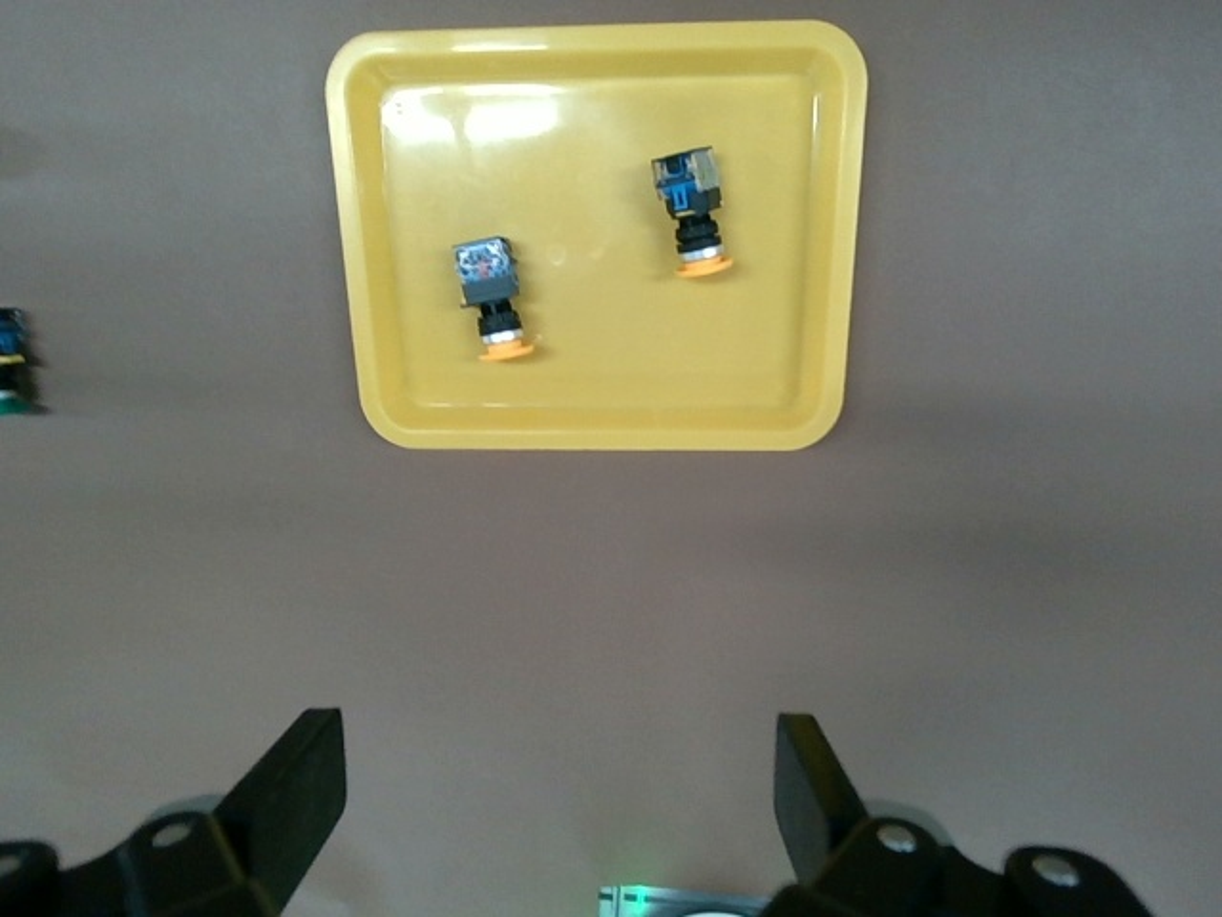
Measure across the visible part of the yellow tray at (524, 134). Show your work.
Actual size ~ 33.3 cm
Edges: (342, 234), (854, 234)
Size in the image = 854 - 342 = 512 px
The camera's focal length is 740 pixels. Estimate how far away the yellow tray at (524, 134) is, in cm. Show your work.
Depth = focal length * actual size / size in the image = 740 * 33.3 / 512 = 48.1 cm
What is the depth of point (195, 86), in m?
0.489
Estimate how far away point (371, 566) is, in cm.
58.1
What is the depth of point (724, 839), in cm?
63.2
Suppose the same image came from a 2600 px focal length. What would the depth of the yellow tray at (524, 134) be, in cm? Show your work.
Depth = focal length * actual size / size in the image = 2600 * 33.3 / 512 = 169.1 cm
